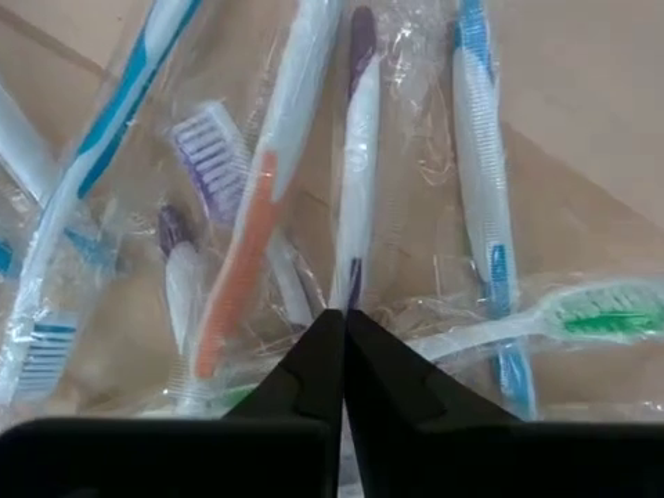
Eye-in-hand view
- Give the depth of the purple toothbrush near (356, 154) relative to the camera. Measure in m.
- 0.118 metres
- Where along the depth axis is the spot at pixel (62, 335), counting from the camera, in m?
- 0.120 metres
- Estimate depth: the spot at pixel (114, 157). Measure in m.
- 0.120 metres
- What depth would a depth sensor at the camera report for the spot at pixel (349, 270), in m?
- 0.128 metres
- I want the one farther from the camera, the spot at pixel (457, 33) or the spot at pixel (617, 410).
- The spot at pixel (617, 410)
